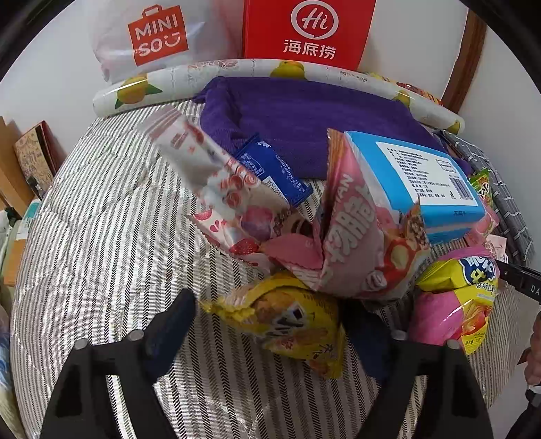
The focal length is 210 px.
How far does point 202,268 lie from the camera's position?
13.6 cm

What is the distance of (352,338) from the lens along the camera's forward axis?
8.0cm

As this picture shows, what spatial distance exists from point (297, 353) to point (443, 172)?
0.190m

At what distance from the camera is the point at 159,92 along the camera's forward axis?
0.838 ft

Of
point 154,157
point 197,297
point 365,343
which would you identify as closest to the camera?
point 365,343

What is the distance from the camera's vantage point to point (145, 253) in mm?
137

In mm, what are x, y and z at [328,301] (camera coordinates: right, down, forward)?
(23, 32, 77)

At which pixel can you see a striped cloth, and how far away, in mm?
(97,237), 138 mm

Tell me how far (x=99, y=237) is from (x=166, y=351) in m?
0.134

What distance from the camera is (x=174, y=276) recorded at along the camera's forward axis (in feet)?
0.425

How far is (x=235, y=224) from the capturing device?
94mm

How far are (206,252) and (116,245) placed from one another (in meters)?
0.077

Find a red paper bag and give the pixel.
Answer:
(305, 29)

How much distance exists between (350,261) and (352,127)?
270 millimetres

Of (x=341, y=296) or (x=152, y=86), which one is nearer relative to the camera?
(x=341, y=296)

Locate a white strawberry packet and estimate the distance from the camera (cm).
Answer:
(218, 188), 8.4 cm

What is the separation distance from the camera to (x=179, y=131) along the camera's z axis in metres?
0.069

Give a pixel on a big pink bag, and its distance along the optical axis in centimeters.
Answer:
(353,244), 6.9 centimeters

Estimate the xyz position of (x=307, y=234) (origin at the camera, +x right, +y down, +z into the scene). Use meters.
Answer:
(0.018, 0.007, 0.102)

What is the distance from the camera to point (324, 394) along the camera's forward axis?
92 millimetres

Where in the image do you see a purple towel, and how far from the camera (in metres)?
[305,125], 0.255 metres

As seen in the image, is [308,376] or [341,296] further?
[308,376]

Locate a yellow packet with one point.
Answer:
(298, 326)
